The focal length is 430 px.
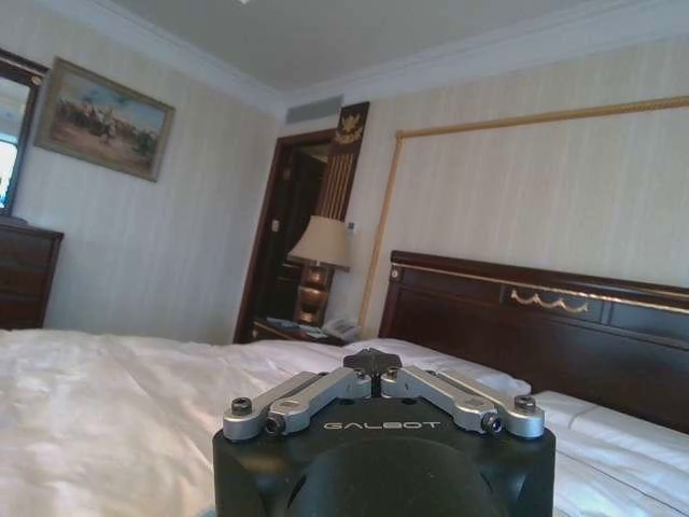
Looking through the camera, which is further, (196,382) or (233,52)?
(233,52)

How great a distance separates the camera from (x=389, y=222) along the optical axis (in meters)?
2.757

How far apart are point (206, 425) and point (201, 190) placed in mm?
2954

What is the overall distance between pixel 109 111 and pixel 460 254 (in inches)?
102.52

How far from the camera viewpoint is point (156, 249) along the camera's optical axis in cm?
332.1

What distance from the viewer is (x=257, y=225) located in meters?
3.863

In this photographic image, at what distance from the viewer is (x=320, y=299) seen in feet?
9.176

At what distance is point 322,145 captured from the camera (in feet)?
11.639

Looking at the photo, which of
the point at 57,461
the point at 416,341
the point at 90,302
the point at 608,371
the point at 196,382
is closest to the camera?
the point at 57,461

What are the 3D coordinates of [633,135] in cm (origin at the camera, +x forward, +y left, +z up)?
(187.7, -128.1, 57.2)

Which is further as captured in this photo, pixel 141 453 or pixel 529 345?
pixel 529 345

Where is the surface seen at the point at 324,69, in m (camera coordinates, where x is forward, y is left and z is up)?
(3.297, 0.169, 1.511)

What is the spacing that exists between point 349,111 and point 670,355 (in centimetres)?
251.2

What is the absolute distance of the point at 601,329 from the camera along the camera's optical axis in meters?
1.788

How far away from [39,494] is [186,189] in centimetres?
315.9

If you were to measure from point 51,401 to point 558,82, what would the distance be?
8.025ft

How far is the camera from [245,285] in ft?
12.429

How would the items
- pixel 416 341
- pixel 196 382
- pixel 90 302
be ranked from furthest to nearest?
pixel 90 302 > pixel 416 341 > pixel 196 382

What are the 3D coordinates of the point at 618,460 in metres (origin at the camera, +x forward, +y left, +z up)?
(1.022, -0.661, -0.479)

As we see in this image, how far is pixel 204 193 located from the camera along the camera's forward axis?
353.7 cm

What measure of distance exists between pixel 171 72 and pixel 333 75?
49.33 inches

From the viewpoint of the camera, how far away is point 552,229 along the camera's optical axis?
2039 millimetres

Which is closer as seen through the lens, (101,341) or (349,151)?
(101,341)
